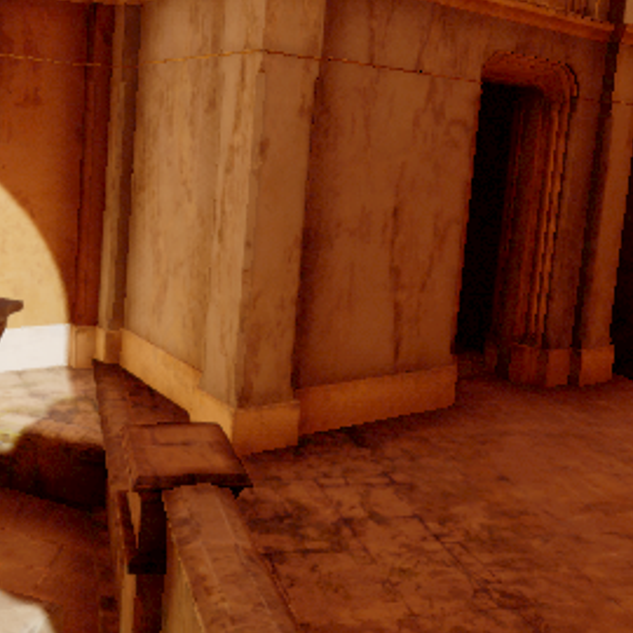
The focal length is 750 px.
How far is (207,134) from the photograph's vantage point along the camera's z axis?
292 inches

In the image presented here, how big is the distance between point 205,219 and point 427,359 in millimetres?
3025

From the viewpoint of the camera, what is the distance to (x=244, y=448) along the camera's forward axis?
23.2ft

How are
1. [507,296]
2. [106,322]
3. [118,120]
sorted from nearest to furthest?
[118,120] < [106,322] < [507,296]

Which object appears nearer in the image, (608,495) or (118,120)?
(608,495)

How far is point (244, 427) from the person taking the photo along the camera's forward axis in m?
7.03

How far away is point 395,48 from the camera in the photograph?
292 inches

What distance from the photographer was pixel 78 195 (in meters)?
8.93

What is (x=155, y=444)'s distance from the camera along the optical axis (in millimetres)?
4105

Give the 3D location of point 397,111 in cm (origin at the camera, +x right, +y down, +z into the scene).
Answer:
(80, -214, 763)

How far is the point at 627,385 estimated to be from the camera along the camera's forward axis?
10.7m

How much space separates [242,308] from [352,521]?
6.59 ft

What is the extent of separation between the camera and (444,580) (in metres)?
5.50

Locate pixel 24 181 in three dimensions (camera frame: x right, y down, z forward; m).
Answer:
(-3.49, -1.62, 8.46)

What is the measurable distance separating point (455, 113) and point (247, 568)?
6251 mm

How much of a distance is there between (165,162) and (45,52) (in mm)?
2025

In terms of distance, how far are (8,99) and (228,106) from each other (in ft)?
10.3

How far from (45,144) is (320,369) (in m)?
4.21

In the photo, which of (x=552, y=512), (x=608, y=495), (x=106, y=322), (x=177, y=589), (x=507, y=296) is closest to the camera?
(x=177, y=589)

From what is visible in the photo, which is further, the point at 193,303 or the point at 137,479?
the point at 193,303

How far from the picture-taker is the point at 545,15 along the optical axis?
855 centimetres

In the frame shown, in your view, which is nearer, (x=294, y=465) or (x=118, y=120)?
(x=294, y=465)

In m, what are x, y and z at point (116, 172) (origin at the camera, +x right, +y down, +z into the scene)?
(-2.45, -1.77, 8.70)
